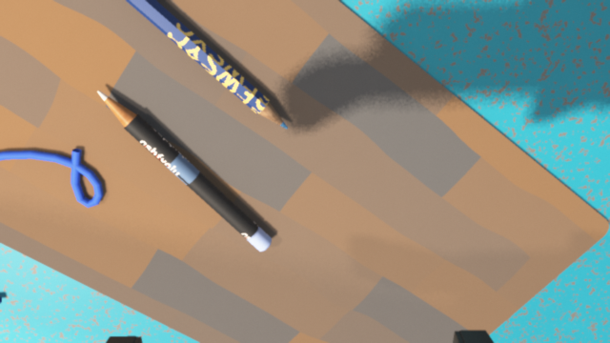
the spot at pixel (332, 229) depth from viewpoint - 0.27m
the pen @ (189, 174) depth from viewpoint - 0.24m
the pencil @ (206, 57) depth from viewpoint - 0.21m
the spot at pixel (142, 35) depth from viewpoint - 0.22m
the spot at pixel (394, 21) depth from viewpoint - 0.22m
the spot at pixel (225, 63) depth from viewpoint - 0.22m
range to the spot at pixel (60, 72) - 0.22m
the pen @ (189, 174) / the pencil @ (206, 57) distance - 0.06m
